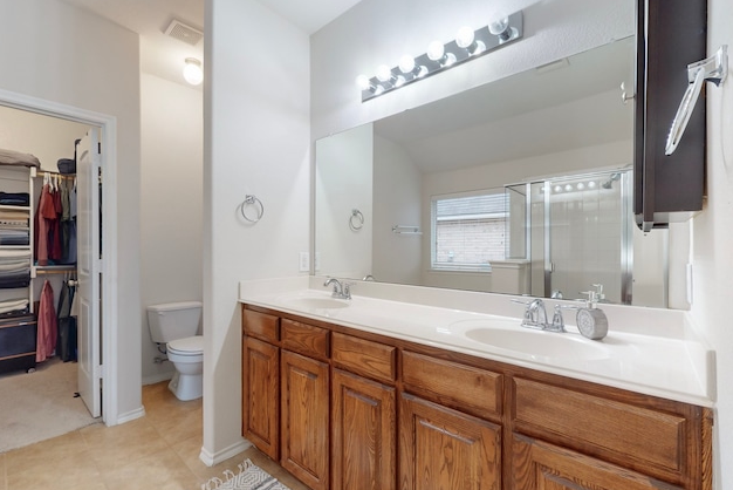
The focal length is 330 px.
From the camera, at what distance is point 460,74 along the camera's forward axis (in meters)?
1.64

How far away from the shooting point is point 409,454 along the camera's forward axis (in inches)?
46.7

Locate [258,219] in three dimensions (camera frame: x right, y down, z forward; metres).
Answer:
(-0.67, -0.16, 2.07)

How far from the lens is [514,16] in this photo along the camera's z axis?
1451 millimetres

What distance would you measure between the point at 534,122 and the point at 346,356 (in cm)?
130

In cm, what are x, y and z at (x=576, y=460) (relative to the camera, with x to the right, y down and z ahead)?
(53, 54, 85)

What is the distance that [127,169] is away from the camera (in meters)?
2.32

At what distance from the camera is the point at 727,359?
1.96ft

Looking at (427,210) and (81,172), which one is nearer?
(427,210)

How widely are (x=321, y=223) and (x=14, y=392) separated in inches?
113

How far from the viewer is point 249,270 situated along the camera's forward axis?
2.03m

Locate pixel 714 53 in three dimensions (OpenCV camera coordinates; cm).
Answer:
(68, -37, 66)

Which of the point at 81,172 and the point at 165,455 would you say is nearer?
the point at 165,455

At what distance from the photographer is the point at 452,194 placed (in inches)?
68.8

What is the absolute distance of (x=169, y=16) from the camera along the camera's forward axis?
7.30 ft

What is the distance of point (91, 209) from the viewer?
7.42ft

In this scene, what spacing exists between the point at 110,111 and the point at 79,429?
211cm

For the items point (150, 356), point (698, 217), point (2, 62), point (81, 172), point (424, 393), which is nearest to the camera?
point (698, 217)

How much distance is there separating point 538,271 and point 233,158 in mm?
1702

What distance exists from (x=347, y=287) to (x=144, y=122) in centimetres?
245

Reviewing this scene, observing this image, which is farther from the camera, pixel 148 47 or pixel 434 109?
pixel 148 47

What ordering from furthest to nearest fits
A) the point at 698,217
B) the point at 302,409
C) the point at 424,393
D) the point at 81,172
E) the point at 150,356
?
the point at 150,356 > the point at 81,172 > the point at 302,409 > the point at 424,393 > the point at 698,217

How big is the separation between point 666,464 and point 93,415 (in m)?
3.09
